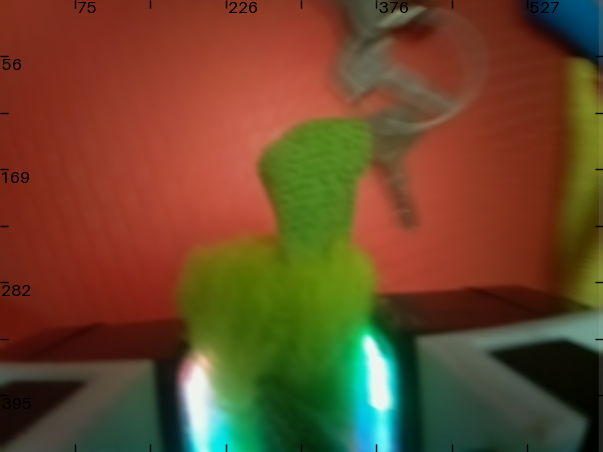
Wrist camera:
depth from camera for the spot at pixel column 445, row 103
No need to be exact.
around 139 millimeters
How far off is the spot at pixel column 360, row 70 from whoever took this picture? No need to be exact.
around 134 millimeters
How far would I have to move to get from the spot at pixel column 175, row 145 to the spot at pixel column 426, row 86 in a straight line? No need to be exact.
around 114 millimeters
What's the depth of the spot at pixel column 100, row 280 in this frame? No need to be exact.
around 123 millimeters
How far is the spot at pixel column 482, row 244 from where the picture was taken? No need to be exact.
around 142 millimeters
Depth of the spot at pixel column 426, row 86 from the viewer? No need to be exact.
around 138 millimeters
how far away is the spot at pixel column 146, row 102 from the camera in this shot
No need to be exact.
around 125 millimeters
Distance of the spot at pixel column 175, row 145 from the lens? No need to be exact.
around 127 millimeters
